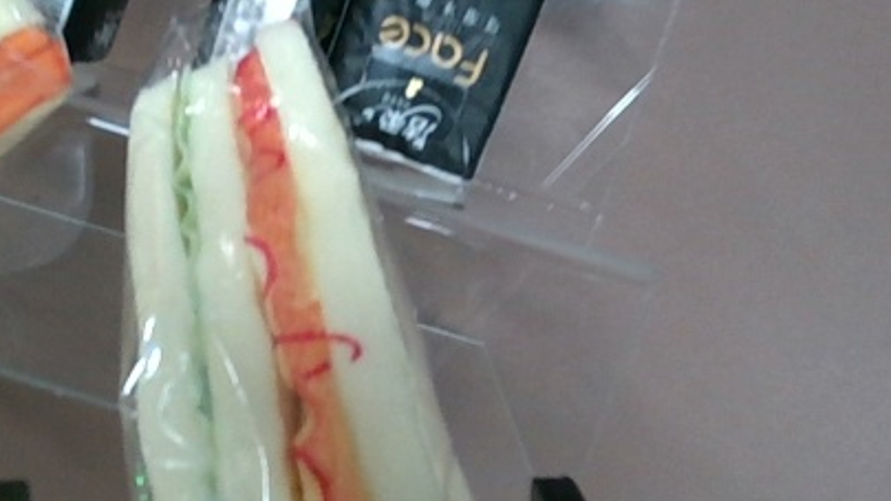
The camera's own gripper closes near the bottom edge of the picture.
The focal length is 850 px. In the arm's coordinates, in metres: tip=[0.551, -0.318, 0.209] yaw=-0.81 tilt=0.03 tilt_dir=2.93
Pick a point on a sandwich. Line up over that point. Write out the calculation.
Sandwich: at (292, 418)
Where the gripper would land: (289, 487)
Offset right in the image ≈ 0.002 m
Offset up in the image ≈ 0.015 m
Image right, in the arm's axes = (cos(yaw), sin(yaw)) = (cos(-0.81), sin(-0.81)) = (0.689, -0.724)
Image up, in the arm's axes = (-sin(yaw), cos(yaw)) = (0.724, 0.689)
Move = offset right * image right + offset up * image up = 0.002 * (0.689, -0.724) + 0.015 * (0.724, 0.689) = (0.012, 0.009) m
Goal = tip + move = (0.551, -0.318) + (0.012, 0.009) = (0.563, -0.309) m
Length of the move = sqrt(0.012^2 + 0.009^2) = 0.015 m
Already lined up (within 0.02 m)? 0.015 < 0.02, so yes
